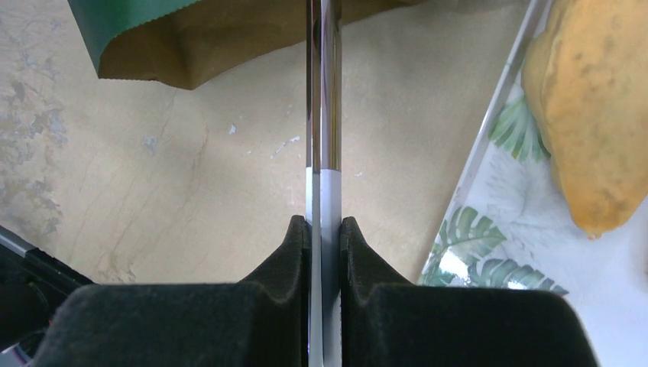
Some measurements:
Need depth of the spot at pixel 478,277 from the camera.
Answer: 23.6cm.
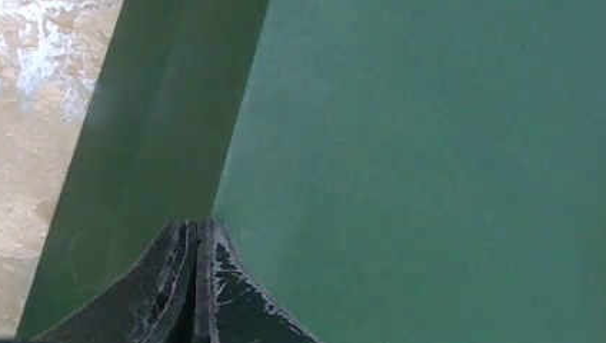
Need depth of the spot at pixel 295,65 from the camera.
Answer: 15.9cm.
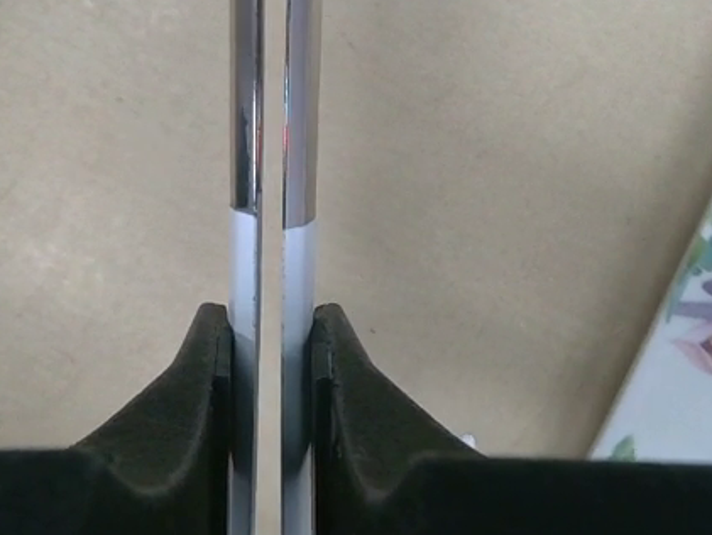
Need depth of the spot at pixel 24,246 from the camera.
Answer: 20.6cm.
